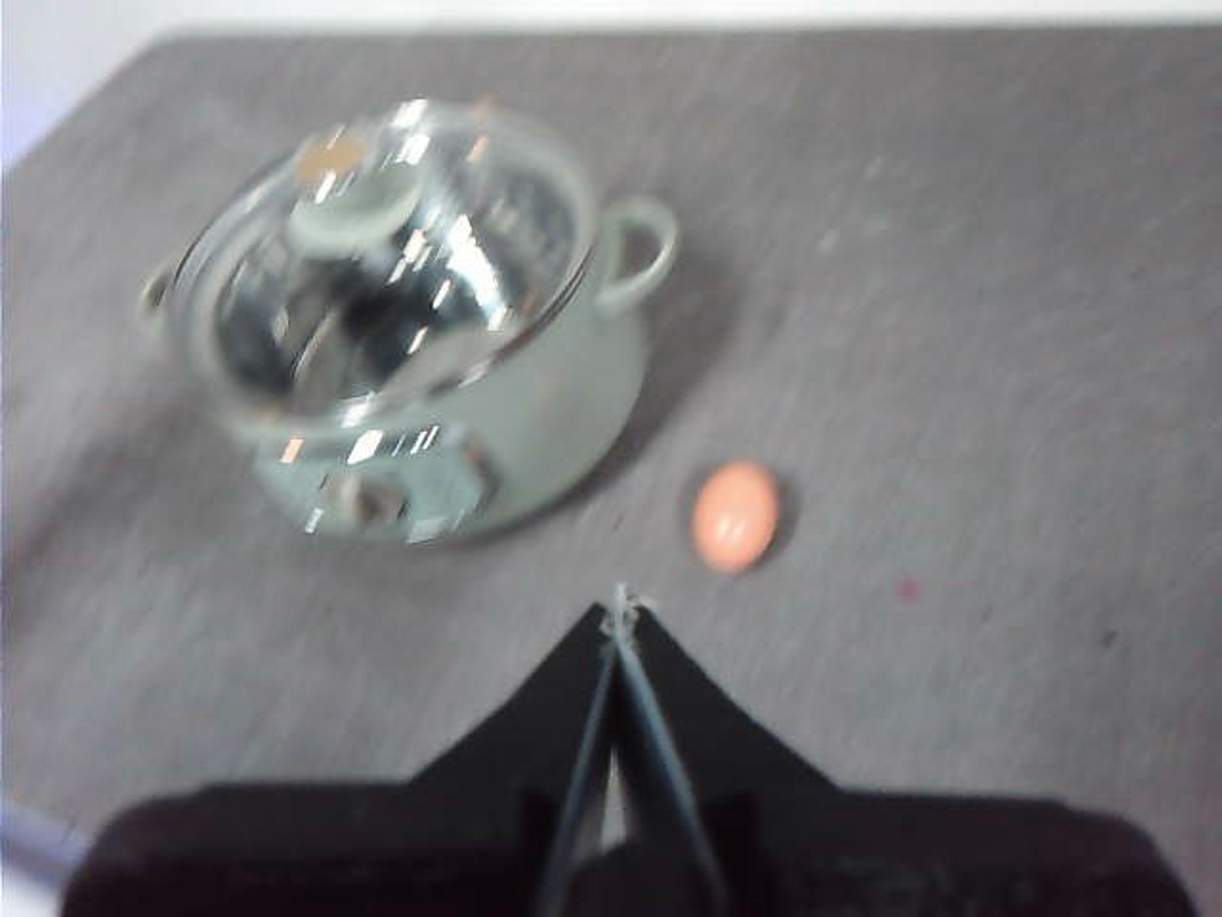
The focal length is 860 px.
Q1. If I drew a straight line from the egg located at (736,516) to the lid located at (329,297), how long would it be?
A1. About 30.0 centimeters apart.

Q2. how wide is the egg, more than 6 centimeters?
A2. No.

Q3. Exceeds 40 centimeters in width: the pot?
A3. No.

